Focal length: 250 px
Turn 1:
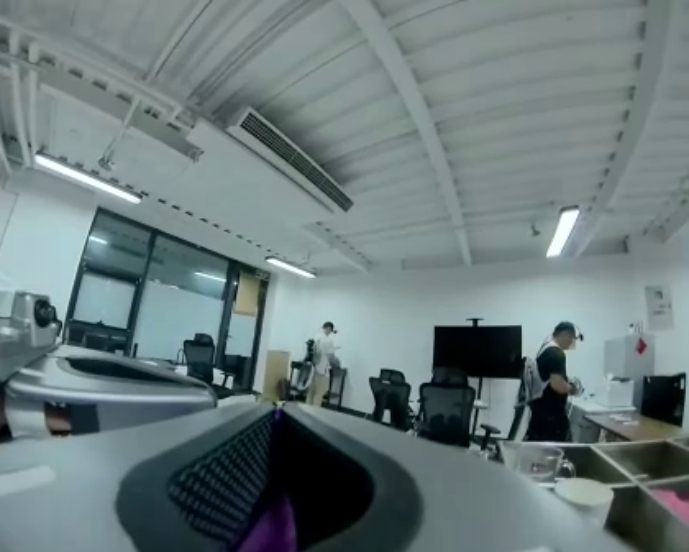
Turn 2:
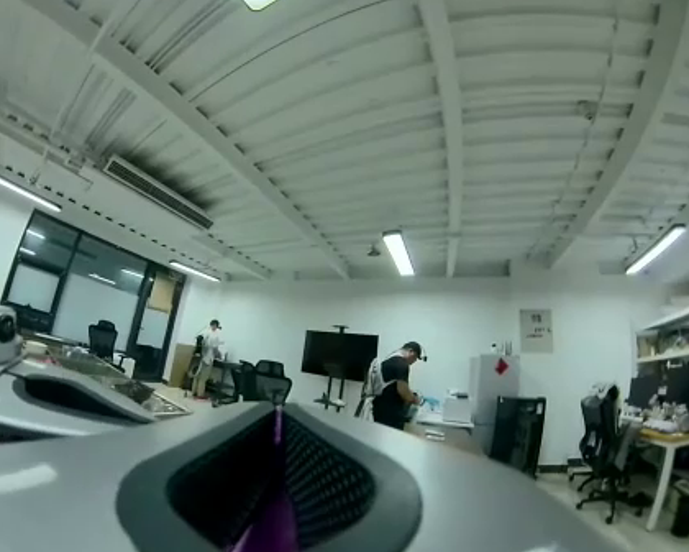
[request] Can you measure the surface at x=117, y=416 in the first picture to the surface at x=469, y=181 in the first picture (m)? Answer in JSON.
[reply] {"value_m": 3.19}
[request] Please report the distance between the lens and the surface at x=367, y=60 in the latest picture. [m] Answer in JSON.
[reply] {"value_m": 1.47}
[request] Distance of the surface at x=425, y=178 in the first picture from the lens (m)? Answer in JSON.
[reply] {"value_m": 2.69}
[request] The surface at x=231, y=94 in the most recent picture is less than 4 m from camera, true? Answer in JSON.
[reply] {"value": true}
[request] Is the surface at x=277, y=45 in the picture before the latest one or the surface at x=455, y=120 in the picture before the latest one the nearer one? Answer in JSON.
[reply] {"value": "surface at x=277, y=45 in the picture before the latest one"}
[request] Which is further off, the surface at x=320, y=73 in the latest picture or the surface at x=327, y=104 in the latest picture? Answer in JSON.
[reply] {"value": "surface at x=327, y=104 in the latest picture"}
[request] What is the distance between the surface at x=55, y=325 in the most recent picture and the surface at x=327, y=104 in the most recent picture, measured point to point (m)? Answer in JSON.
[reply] {"value_m": 5.24}
